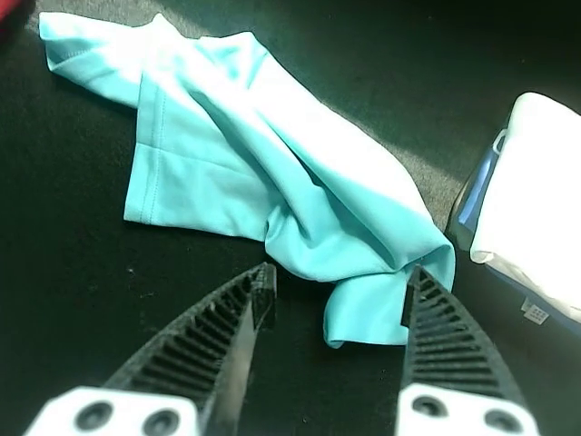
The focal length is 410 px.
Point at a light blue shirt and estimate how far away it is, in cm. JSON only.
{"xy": [263, 173], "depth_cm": 30.7}
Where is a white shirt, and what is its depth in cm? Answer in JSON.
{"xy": [536, 218], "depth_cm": 27.8}
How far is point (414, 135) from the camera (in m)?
0.36
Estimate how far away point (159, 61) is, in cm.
30.6
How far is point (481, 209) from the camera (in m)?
0.29
